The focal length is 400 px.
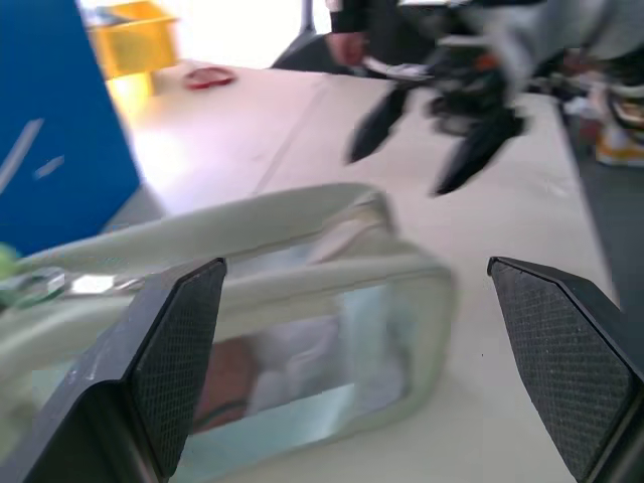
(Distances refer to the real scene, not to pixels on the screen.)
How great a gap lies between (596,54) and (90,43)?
0.422 meters

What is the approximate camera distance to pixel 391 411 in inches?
10.38

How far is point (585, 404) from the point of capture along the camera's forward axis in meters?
0.066

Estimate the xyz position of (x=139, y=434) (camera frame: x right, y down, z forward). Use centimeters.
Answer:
(-2.8, 3.0, 6.1)

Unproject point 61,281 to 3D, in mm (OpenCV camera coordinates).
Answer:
(-127, 19, 193)

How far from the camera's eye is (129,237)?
0.655 feet

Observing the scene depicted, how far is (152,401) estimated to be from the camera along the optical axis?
2.46 inches

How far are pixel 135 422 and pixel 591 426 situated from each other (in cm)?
7.3

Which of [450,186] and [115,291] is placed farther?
[450,186]

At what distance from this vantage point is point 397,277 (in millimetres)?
192

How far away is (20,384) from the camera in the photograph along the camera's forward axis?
0.168 metres

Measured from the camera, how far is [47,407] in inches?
2.17

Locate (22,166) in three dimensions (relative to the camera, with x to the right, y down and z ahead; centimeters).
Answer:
(-23.9, -6.2, 31.5)

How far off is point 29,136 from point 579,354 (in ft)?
1.280

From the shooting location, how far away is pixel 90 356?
62 mm

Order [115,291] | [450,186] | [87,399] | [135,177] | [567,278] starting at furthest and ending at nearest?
[135,177] > [450,186] > [115,291] > [567,278] > [87,399]

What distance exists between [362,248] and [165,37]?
22.80 inches

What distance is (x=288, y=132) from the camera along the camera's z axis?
57.8cm

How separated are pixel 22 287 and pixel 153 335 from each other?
6.93 inches

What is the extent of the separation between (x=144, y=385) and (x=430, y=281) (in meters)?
0.168

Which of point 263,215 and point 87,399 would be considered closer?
point 87,399

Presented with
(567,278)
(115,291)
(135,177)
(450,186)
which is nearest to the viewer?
(567,278)

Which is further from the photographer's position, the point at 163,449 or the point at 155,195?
the point at 155,195
